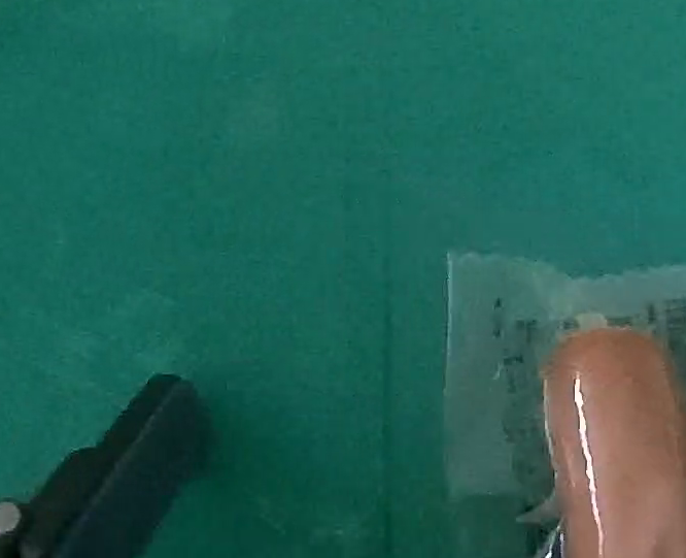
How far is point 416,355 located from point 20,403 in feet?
0.29

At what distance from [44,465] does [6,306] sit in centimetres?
4.1

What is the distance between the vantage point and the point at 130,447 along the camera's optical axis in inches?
3.73

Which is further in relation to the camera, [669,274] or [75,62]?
[75,62]

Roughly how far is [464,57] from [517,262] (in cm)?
5.9

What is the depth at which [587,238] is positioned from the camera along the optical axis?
0.12 metres

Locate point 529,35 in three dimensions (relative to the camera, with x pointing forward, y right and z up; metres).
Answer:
(0.151, 0.047, 0.063)

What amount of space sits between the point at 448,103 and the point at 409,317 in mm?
55

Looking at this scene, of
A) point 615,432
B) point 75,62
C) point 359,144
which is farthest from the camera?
point 75,62

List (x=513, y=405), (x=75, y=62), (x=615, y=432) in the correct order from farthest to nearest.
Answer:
(x=75, y=62) > (x=513, y=405) > (x=615, y=432)

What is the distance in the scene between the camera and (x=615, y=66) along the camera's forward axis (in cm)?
14.3

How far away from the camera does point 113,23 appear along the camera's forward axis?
181mm

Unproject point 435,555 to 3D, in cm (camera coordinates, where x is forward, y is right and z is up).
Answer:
(10.3, 1.4, -4.8)

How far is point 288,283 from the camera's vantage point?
0.428 feet

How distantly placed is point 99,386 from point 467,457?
0.08 m

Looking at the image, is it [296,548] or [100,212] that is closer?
[296,548]

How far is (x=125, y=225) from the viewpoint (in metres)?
0.14

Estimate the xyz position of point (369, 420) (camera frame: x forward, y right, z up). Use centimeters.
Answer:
(11.6, 0.4, -2.6)

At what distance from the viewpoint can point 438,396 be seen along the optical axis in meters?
0.12

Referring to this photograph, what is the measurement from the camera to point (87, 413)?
0.410 feet

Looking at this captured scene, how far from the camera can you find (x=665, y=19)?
0.484 ft

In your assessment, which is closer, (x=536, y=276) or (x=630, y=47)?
(x=536, y=276)

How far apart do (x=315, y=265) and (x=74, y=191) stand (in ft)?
0.23
